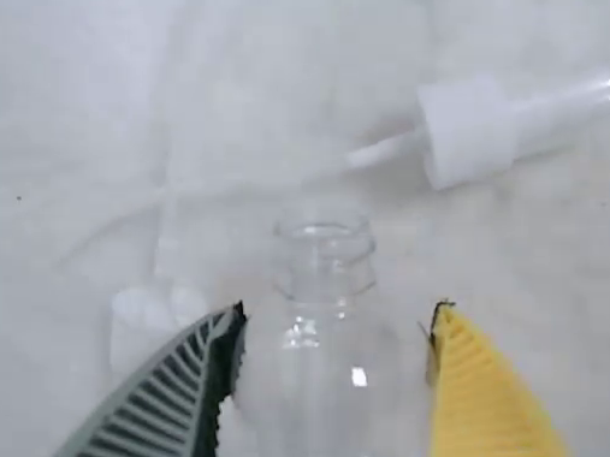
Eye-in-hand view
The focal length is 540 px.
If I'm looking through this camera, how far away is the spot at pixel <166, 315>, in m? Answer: 0.154
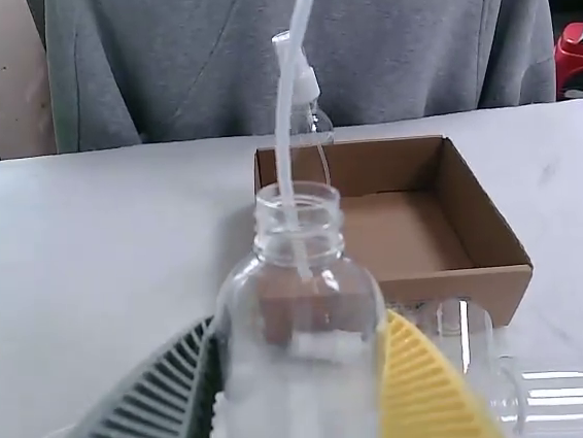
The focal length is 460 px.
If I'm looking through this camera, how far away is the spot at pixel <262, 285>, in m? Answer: 0.103
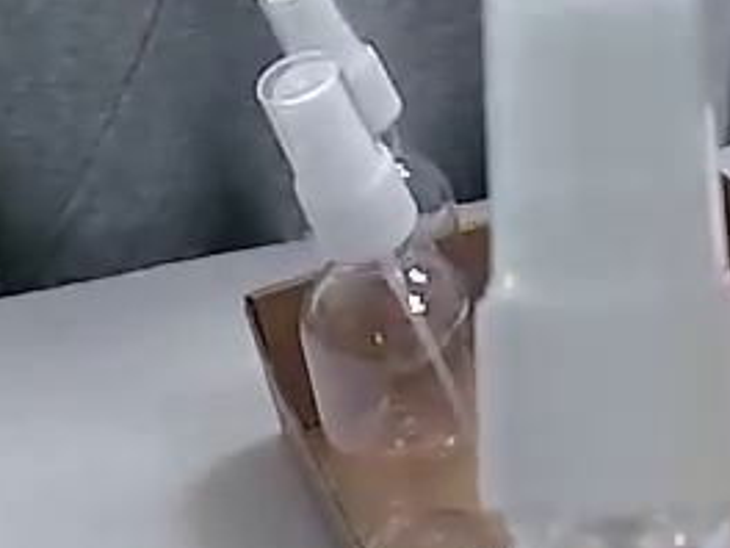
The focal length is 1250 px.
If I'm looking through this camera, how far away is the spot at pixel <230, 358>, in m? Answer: 0.522
